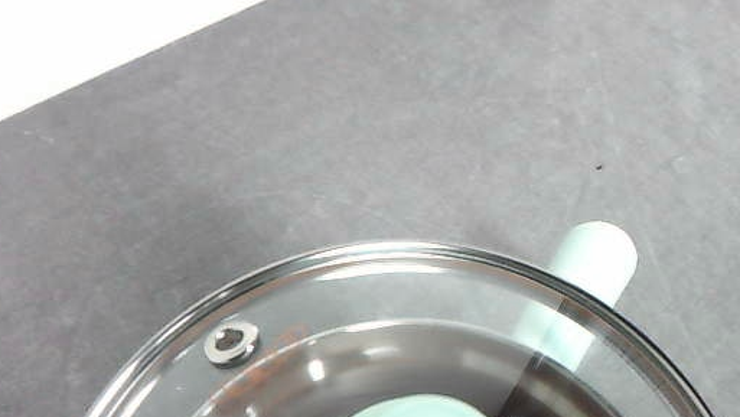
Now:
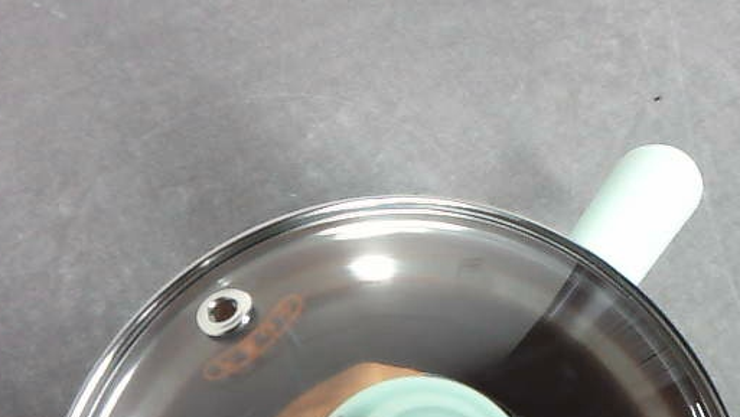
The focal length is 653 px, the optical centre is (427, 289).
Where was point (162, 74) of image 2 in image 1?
[149, 186]
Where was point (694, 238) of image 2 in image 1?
[646, 291]
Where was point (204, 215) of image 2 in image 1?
hidden
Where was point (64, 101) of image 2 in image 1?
[59, 219]
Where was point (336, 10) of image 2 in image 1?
[304, 114]
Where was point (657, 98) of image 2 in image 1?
[599, 167]
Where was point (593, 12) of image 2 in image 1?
[534, 95]
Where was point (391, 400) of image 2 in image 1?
moved
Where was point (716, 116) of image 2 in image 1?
[653, 178]
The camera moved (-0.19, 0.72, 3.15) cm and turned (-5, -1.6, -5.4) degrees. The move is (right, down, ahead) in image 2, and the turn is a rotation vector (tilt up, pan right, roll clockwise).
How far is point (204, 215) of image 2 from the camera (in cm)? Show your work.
Same point in image 1: hidden, so can't triangulate
Depth ≈ 34.2 cm
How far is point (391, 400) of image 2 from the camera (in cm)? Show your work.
Same point in image 1: it moved, so can't triangulate
Depth ≈ 11.9 cm
